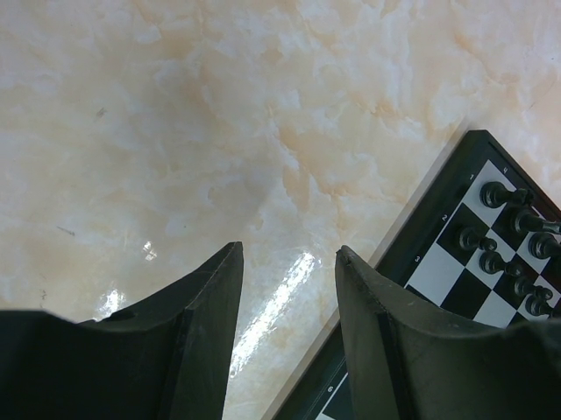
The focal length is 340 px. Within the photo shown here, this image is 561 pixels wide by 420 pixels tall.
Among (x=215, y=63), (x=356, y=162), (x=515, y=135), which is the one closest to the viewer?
(x=215, y=63)

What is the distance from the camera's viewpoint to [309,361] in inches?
8.62

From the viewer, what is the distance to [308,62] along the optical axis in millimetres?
192

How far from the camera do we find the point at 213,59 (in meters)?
0.18

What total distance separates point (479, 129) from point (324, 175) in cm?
11.9

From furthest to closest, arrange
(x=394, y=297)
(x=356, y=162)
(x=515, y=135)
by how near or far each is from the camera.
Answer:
(x=515, y=135)
(x=356, y=162)
(x=394, y=297)

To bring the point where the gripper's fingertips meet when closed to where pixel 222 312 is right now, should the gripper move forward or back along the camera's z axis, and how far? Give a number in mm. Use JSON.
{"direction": "back", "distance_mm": 41}

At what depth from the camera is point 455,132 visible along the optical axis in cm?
22.8

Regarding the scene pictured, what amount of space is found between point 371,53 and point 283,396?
21.9cm

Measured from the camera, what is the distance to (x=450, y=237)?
0.716ft

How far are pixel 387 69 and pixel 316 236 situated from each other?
111 mm

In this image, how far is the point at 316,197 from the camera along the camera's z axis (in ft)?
0.67

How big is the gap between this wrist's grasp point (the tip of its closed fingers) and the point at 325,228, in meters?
0.07

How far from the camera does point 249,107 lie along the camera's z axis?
18.6 centimetres

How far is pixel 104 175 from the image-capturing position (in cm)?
17.0

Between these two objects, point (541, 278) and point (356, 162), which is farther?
point (541, 278)

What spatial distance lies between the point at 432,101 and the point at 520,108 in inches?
2.99

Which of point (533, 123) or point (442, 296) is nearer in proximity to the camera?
point (442, 296)

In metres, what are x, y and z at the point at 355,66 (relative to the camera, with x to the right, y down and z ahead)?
(0.041, -0.085, 0.201)

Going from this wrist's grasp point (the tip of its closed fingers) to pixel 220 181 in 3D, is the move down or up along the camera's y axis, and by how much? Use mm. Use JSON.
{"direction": "up", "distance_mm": 35}

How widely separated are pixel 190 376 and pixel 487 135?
224 millimetres

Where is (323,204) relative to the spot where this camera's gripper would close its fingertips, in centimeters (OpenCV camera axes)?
(2.2, -2.3, 5.8)

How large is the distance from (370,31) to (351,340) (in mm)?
175

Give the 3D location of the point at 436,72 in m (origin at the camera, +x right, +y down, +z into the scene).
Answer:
(0.097, -0.089, 0.217)

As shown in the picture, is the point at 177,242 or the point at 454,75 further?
the point at 454,75

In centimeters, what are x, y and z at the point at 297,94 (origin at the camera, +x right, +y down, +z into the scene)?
(0.7, -6.6, 19.3)

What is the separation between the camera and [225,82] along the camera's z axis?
0.18 metres
